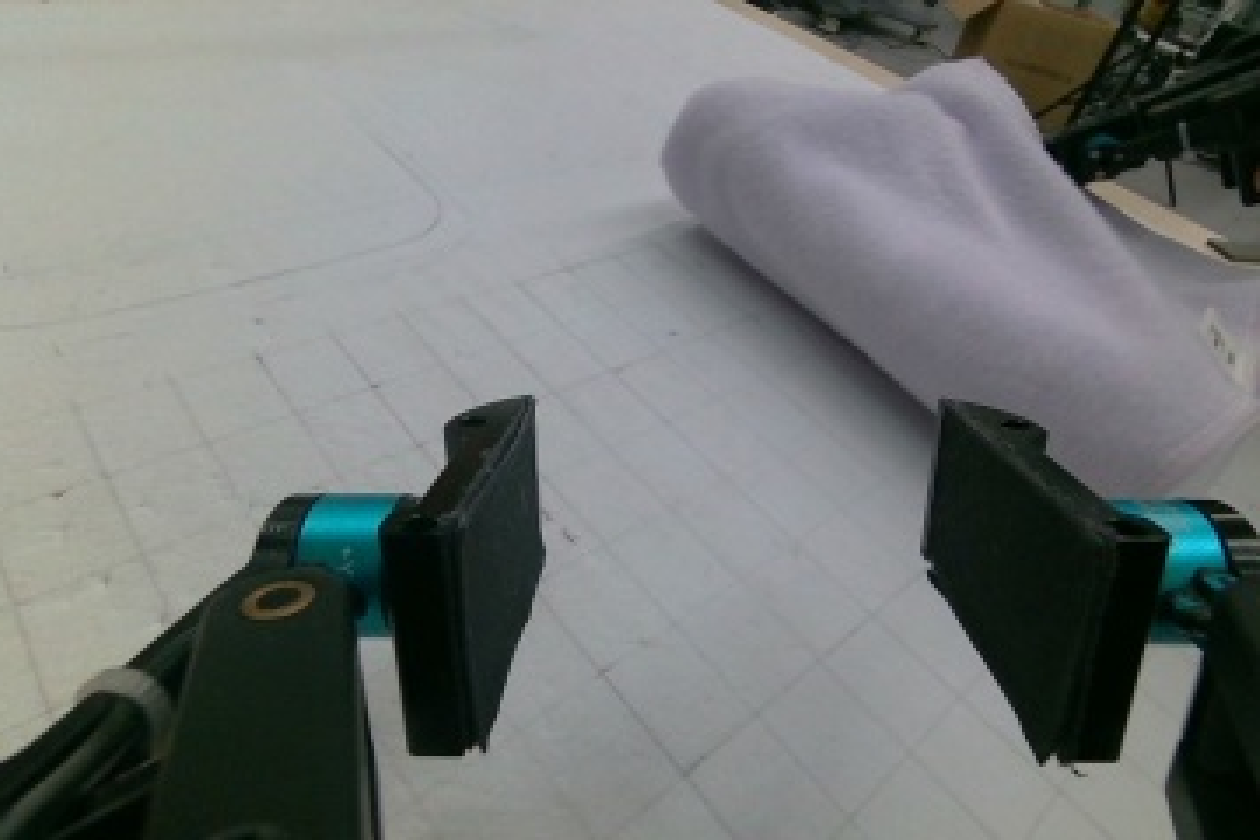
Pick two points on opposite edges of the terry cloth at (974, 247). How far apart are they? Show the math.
Physical span: about 17.8 cm
Opposite edges: (728, 80), (1244, 430)
Span in the image = sqrt((1244 - 728)^2 + (430 - 80)^2) = 624 px
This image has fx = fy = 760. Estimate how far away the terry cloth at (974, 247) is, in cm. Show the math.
Depth = focal length * physical span / span in the image = 760 * 17.8 / 624 = 21.7 cm
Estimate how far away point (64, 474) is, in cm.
15.5
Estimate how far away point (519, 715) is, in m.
0.14
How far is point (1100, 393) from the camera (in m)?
0.19
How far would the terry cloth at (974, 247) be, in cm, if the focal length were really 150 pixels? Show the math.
Depth = focal length * physical span / span in the image = 150 * 17.8 / 624 = 4.3 cm
